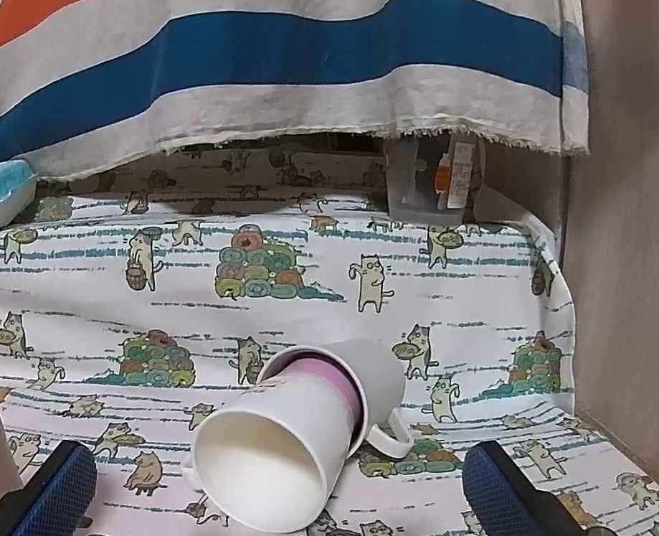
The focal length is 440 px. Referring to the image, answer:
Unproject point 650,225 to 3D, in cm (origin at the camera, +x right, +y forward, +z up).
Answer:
(26.6, 29.3, 4.3)

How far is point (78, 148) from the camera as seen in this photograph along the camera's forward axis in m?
0.389

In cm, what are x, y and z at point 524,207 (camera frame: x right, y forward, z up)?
(22.2, 46.4, 7.2)

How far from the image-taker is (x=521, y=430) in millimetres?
345

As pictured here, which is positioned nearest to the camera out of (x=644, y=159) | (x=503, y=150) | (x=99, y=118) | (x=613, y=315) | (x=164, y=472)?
(x=164, y=472)

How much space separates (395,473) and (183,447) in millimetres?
153

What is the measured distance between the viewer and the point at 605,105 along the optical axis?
13.02 inches

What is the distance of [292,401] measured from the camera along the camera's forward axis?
22.0cm

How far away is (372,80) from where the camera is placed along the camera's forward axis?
0.372 meters

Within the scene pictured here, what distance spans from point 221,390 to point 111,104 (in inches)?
11.63

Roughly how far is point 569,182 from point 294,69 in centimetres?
29.0

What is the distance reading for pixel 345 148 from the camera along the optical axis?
1.778 ft

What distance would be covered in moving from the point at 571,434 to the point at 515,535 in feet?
1.031

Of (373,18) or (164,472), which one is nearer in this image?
(164,472)

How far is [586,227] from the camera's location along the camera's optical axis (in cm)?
37.7

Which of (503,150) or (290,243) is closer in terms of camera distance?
(290,243)

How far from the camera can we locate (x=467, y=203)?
0.403 metres

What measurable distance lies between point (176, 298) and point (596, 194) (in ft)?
1.307

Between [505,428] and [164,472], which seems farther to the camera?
[505,428]

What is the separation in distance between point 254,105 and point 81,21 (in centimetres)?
21.2

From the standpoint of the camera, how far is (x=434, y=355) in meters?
0.411

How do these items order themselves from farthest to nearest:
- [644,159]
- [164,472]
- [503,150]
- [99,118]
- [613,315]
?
[503,150], [99,118], [613,315], [644,159], [164,472]

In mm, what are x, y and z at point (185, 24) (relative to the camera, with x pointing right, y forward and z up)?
(-109, 304, 200)
